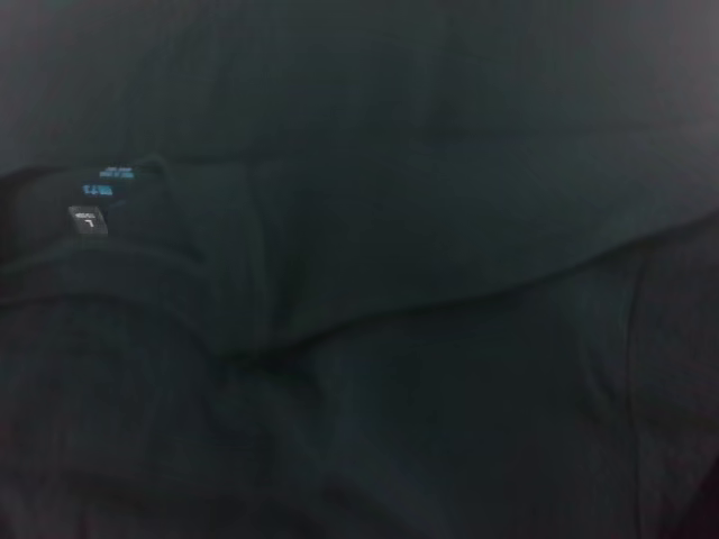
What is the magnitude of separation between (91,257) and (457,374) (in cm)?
19.0

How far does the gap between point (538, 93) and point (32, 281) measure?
9.83 inches

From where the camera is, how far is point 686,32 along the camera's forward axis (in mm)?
251

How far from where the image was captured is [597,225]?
9.26 inches

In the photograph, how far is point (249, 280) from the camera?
283 mm

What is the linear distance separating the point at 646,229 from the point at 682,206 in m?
0.014

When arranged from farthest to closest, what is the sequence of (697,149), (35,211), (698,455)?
(35,211) → (697,149) → (698,455)

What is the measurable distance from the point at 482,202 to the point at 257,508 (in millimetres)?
137

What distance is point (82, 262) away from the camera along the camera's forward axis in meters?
0.325

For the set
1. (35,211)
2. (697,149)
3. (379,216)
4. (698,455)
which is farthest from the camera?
(35,211)

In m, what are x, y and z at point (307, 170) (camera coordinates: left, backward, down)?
(0.026, -0.295, -0.044)

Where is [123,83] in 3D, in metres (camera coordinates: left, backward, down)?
(0.130, -0.367, -0.100)

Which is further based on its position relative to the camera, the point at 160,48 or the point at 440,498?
the point at 160,48

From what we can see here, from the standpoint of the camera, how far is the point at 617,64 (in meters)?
0.257

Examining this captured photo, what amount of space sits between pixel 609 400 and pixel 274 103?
198 mm

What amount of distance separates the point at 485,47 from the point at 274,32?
112mm

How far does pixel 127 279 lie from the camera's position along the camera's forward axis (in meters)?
0.310

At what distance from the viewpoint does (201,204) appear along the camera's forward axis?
0.311 meters

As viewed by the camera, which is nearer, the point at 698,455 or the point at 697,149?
the point at 698,455

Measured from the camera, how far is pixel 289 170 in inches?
11.77

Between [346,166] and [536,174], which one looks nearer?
[536,174]

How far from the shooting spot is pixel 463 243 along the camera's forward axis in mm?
252

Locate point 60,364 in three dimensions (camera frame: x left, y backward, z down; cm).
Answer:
(13.6, -30.5, 4.1)
